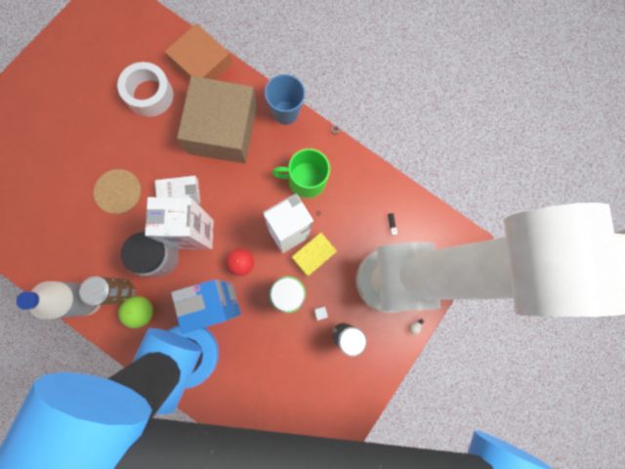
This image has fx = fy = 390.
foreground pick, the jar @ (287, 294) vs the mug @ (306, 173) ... The jar.
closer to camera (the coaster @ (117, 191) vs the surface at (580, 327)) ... The coaster @ (117, 191).
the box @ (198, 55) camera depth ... 89 cm.
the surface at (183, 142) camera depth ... 83 cm.
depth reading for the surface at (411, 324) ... 86 cm.
